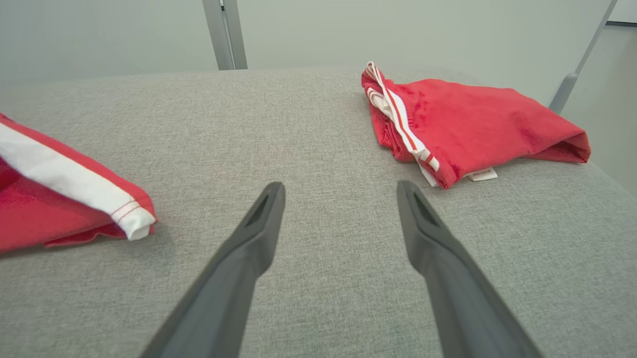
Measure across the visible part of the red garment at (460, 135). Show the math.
Real size ≈ 22.2 cm
Opposite edges: (371, 118), (587, 159)
Size in pixels = √((587 - 371)² + (159 - 118)²) = 220 px
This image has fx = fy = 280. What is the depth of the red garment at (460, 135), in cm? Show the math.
Distance = focal length · real size / size in pixels = 280 · 22.2 / 220 = 28.3 cm
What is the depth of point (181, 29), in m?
0.61
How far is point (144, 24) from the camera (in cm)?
59.4
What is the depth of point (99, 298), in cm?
15.7
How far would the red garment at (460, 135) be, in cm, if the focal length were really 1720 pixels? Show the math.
Distance = focal length · real size / size in pixels = 1720 · 22.2 / 220 = 173.6 cm
